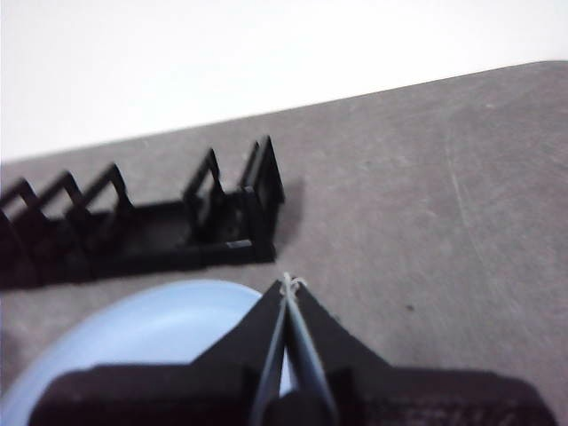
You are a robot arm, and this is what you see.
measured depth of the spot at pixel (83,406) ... 5 cm
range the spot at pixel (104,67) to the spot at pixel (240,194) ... 54 cm
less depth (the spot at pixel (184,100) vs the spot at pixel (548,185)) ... the spot at pixel (548,185)
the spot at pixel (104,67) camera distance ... 72 cm
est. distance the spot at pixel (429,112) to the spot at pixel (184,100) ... 44 cm
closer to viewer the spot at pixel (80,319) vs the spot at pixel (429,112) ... the spot at pixel (80,319)
